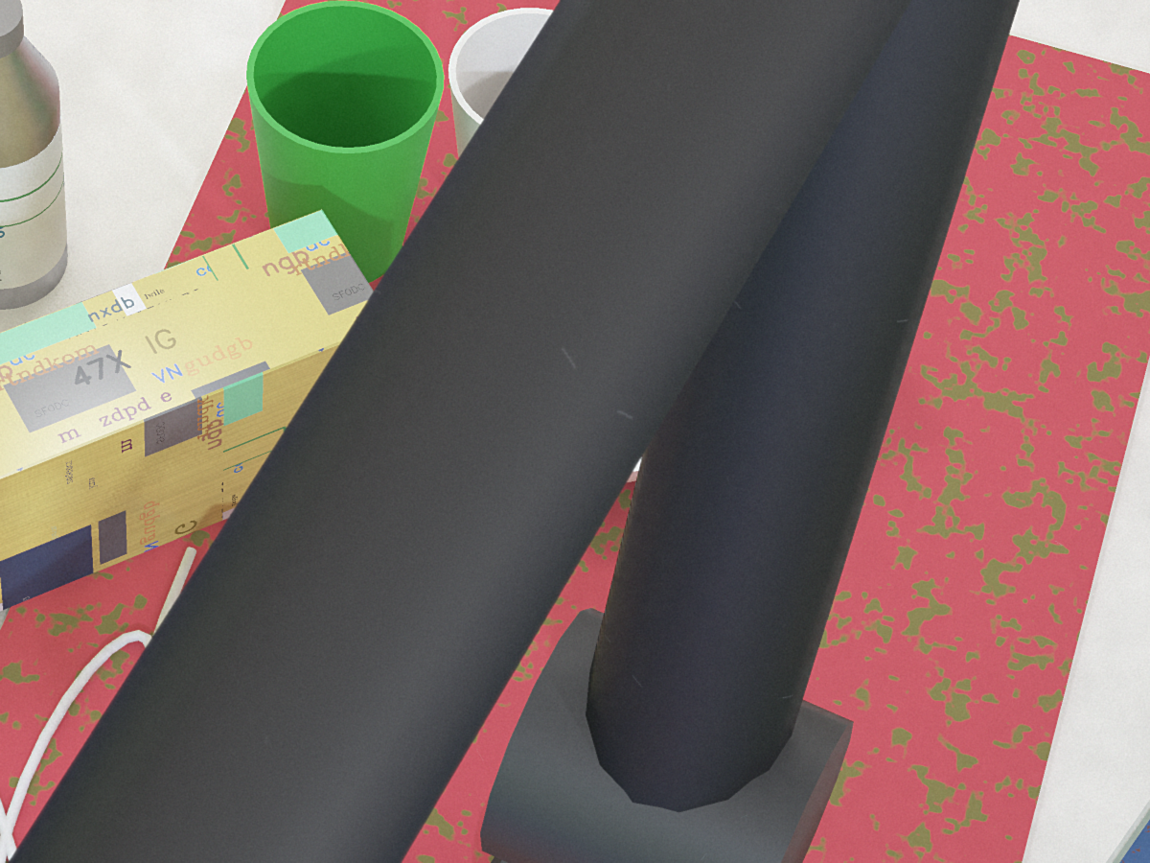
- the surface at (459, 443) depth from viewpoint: 0.805m.
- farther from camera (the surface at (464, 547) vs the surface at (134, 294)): The surface at (134, 294).
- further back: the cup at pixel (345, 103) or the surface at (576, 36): The cup at pixel (345, 103).
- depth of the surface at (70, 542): 1.491m.
